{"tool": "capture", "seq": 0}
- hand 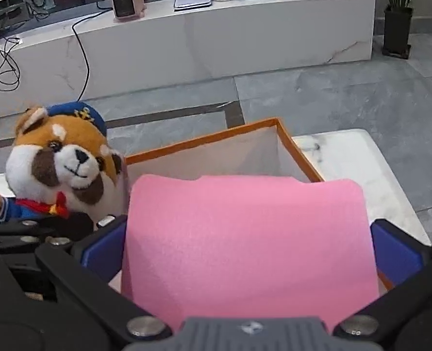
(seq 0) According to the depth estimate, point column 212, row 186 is 13.8 cm from the camera.
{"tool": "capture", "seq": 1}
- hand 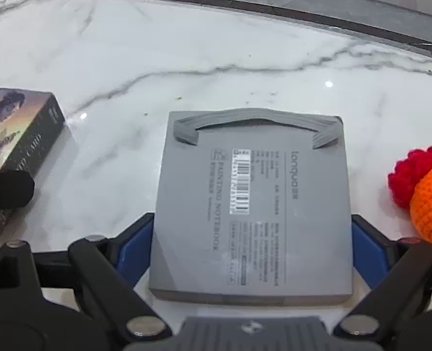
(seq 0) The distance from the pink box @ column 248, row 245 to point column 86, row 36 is 140.5 cm.
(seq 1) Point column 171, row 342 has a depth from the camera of 5.8 cm.
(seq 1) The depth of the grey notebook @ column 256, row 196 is 13.0 cm.
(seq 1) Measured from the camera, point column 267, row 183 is 13.1 cm away.
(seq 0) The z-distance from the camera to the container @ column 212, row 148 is 32.1 cm.
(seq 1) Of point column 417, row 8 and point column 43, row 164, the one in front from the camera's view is point column 43, row 164.
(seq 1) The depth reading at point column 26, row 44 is 27.4 cm.
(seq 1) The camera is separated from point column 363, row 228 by 11.6 cm.
